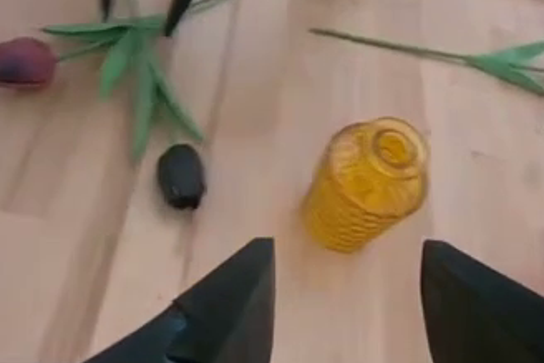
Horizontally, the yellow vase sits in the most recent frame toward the right.
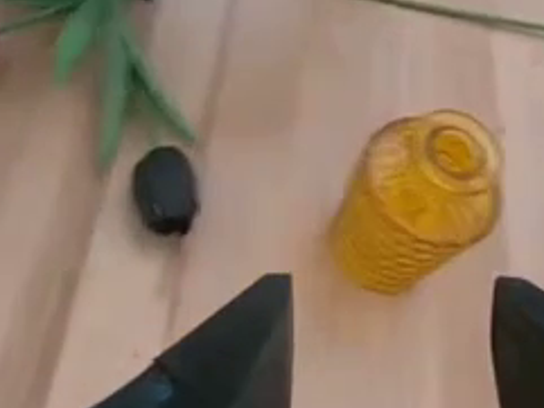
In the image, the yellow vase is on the right.
